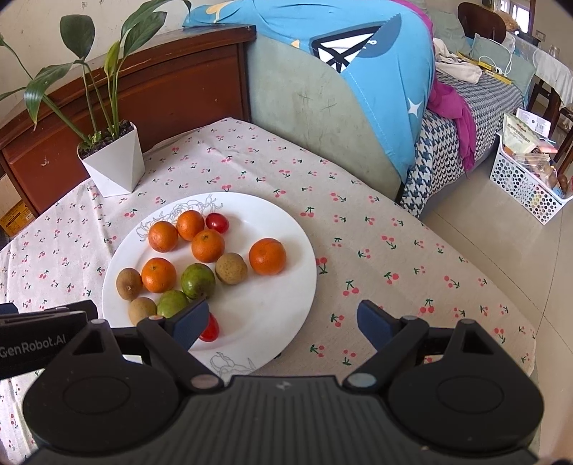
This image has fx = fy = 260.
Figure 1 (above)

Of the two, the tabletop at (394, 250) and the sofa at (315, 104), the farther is the sofa.
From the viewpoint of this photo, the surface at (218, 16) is 39.7 cm away.
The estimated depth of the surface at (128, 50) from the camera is 23.9 cm.
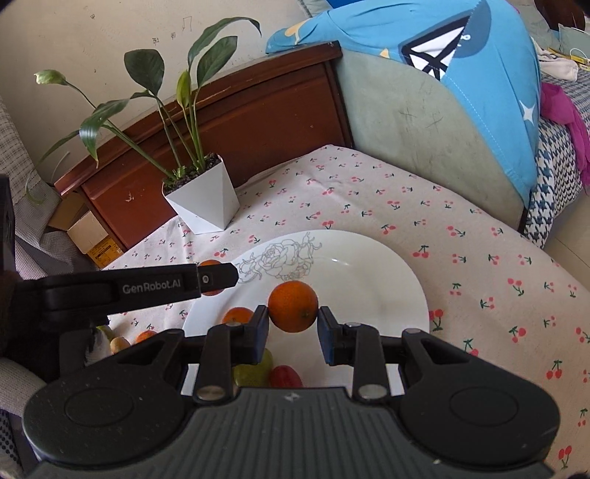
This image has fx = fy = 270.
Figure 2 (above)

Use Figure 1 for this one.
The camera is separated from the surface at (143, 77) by 31.0 cm.
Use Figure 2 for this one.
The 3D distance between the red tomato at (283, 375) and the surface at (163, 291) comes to 9.7 cm.
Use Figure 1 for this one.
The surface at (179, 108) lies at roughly 39.0 cm from the camera.
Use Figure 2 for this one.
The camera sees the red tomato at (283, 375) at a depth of 16.4 cm.
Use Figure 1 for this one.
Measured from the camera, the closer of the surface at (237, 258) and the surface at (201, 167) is the surface at (237, 258).
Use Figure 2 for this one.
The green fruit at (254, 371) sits 16.7 cm from the camera.
